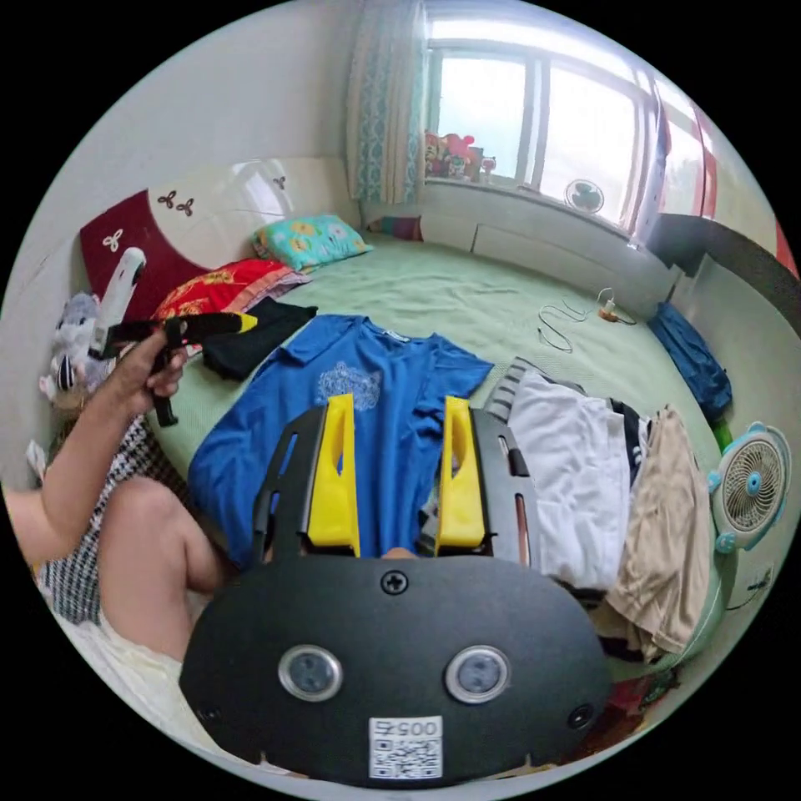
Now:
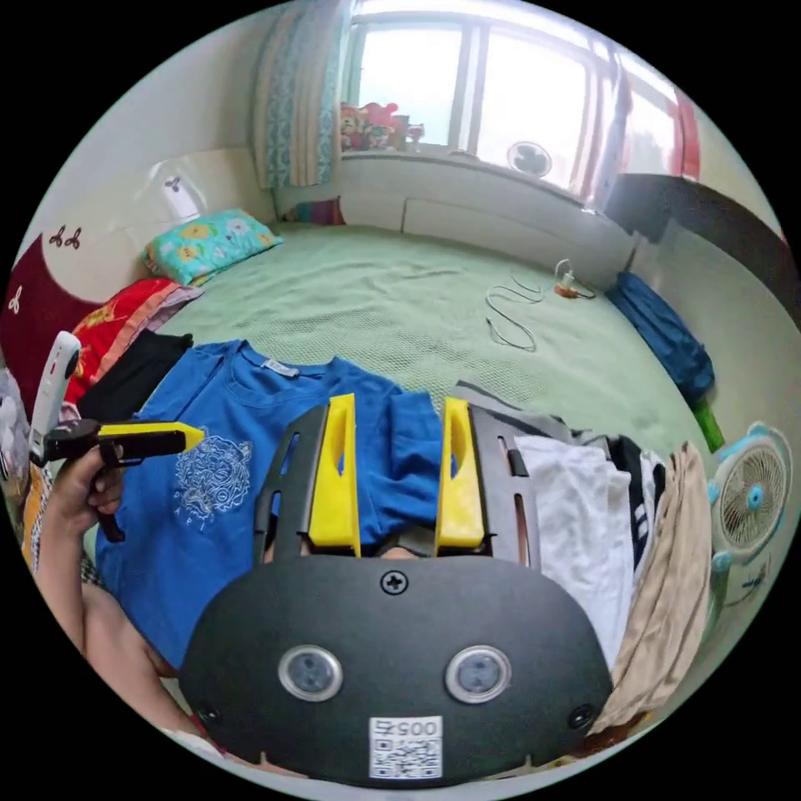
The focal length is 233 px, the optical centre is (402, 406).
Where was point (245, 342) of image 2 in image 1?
[367, 317]
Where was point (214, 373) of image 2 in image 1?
[346, 332]
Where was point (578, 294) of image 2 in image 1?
[619, 319]
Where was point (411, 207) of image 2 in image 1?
[481, 232]
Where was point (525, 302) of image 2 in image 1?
[570, 320]
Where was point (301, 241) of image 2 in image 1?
[388, 252]
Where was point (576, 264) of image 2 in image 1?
[621, 294]
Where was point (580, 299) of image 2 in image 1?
[620, 323]
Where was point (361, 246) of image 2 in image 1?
[440, 262]
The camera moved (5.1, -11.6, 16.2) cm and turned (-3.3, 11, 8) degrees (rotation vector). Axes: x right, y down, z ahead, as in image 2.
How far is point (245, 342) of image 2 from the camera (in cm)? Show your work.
Same point in image 1: (367, 317)
Lens distortion: too large to triangulate
Depth by eye ≈ 33.8 cm
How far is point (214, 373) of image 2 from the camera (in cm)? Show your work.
Same point in image 1: (346, 332)
Lens distortion: too large to triangulate
Depth by eye ≈ 29.3 cm
